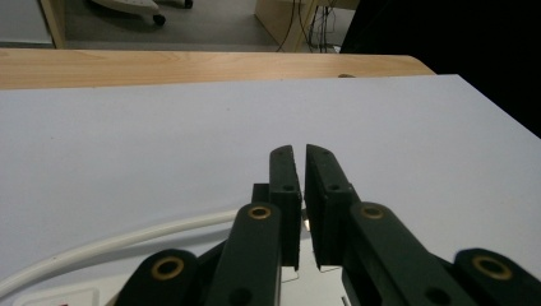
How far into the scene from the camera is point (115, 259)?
0.546 ft

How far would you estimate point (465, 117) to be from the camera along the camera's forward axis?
41.1 centimetres

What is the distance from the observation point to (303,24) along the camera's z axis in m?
1.49

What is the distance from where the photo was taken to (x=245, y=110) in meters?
0.29

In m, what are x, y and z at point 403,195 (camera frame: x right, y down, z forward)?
(0.129, 0.041, 0.269)

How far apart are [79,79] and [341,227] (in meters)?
0.32

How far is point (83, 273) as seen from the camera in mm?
157

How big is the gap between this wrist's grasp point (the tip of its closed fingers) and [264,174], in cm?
12.8

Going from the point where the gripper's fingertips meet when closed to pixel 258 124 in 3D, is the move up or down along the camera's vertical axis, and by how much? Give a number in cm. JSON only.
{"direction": "up", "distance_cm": 3.7}

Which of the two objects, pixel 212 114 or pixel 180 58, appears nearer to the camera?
pixel 212 114

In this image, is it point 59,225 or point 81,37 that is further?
point 81,37

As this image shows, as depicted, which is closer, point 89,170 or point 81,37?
point 89,170

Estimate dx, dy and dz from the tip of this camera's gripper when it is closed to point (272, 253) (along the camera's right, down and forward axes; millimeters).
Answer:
(-9, 13, -57)

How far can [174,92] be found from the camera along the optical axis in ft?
0.92

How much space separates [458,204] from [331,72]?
25.8cm

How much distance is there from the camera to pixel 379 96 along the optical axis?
15.13 inches

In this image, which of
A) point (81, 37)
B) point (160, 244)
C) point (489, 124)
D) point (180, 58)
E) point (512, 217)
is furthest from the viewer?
point (81, 37)

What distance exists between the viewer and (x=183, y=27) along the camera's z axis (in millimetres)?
1611

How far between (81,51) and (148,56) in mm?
71

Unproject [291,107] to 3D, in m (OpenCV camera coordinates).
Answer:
(0.023, -0.051, 0.313)

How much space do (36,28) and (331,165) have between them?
145.0cm

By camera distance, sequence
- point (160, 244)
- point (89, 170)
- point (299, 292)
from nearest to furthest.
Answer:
1. point (299, 292)
2. point (160, 244)
3. point (89, 170)

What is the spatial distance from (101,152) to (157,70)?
151 millimetres

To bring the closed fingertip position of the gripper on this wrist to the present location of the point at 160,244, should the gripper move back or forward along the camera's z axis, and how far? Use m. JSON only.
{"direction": "forward", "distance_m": 0.066}

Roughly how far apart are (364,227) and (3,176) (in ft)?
0.75

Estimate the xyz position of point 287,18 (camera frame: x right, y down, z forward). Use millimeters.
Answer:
(97, -777, 1589)

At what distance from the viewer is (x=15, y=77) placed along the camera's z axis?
266 millimetres
